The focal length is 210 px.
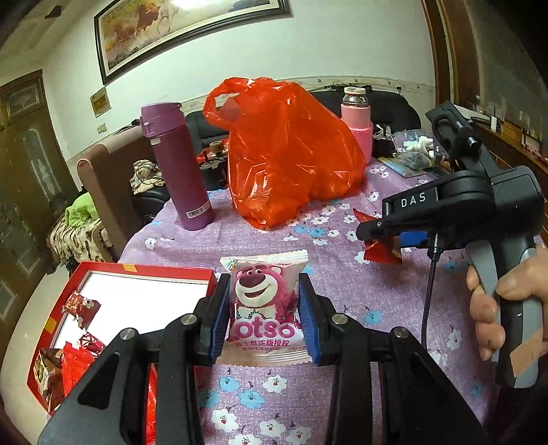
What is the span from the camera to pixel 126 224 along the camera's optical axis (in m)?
1.163

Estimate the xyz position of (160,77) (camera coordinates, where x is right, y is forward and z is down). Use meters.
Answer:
(-0.926, 1.385, -1.316)

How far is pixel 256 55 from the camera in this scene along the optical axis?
1263 mm

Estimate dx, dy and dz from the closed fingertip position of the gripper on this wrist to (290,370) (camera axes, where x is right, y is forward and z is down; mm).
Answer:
(25, 30, 100)

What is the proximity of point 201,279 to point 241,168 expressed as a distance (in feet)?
0.666

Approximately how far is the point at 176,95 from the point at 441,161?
192.6cm

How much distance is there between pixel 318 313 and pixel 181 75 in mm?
1991

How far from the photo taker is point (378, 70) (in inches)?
46.24

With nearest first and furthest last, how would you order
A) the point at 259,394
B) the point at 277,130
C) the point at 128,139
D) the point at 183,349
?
the point at 183,349, the point at 259,394, the point at 277,130, the point at 128,139

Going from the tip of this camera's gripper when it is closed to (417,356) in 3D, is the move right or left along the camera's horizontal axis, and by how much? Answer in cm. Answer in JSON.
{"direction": "right", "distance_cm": 5.5}

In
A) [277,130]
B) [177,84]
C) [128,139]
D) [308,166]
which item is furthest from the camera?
[177,84]

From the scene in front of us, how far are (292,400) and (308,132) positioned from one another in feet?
1.146

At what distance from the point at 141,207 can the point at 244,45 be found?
4.745 feet

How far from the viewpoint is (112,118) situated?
5.325 feet

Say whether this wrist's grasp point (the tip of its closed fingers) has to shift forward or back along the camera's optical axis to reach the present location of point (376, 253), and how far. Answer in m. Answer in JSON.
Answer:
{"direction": "forward", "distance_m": 0.048}

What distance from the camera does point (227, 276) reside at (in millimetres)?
112

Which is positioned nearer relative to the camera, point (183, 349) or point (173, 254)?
point (183, 349)

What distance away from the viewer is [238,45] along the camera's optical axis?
3.969 ft

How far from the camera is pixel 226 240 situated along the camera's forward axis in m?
0.319

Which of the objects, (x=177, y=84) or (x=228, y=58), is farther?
(x=177, y=84)

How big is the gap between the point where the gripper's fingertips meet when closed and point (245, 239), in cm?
18.8

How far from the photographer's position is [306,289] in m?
0.102

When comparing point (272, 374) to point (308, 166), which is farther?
point (308, 166)

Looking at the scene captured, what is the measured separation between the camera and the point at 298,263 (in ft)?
0.400

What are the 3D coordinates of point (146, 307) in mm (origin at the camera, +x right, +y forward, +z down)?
(-152, 228, 106)

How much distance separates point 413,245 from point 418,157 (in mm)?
352

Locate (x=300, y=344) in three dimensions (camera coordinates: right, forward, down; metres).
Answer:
(0.018, 0.094, 0.061)
